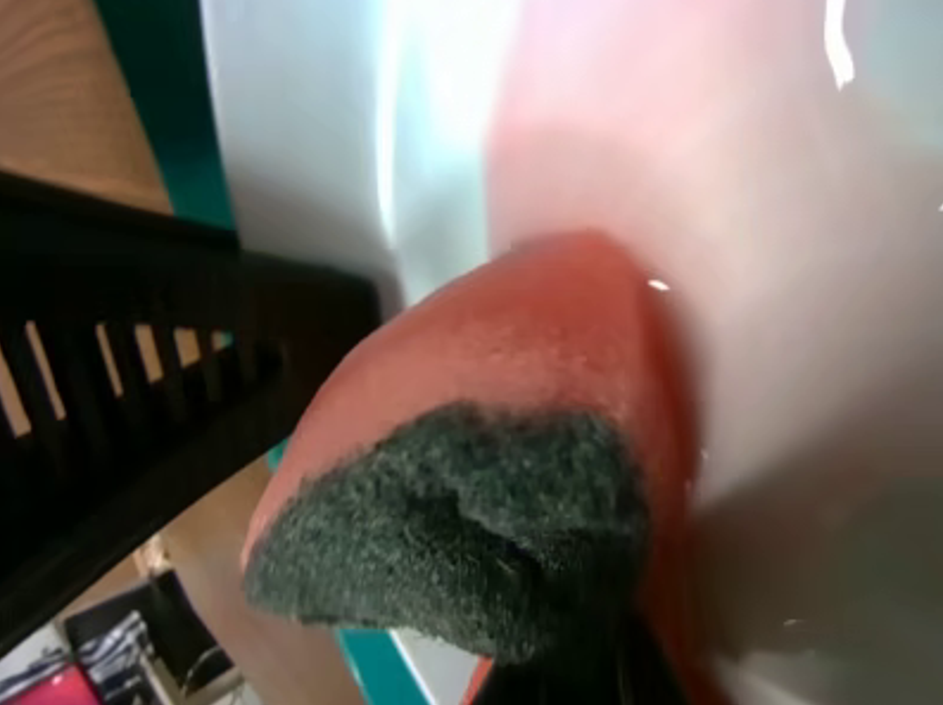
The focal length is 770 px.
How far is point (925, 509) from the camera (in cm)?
6.9
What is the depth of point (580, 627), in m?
0.07
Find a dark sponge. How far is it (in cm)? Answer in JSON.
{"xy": [469, 537], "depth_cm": 7.4}
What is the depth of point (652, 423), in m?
0.08
